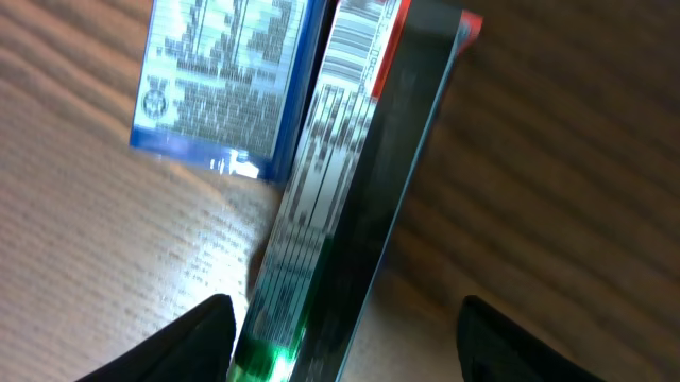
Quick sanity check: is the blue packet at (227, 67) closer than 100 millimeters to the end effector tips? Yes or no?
Yes
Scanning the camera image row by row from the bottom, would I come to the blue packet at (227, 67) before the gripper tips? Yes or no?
No
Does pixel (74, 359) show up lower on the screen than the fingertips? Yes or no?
Yes
